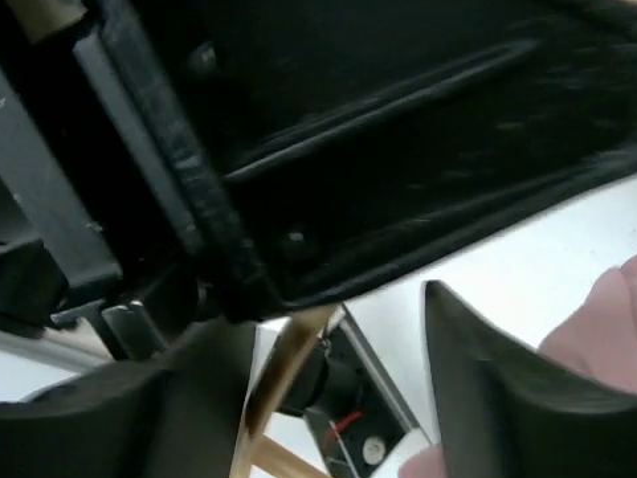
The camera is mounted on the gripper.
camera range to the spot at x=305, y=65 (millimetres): 75
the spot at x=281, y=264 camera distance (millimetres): 80
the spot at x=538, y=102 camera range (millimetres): 73
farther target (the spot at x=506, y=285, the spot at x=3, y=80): spot at x=506, y=285
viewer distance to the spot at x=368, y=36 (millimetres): 72
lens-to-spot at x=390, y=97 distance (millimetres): 74
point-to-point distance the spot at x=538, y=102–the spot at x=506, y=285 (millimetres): 478
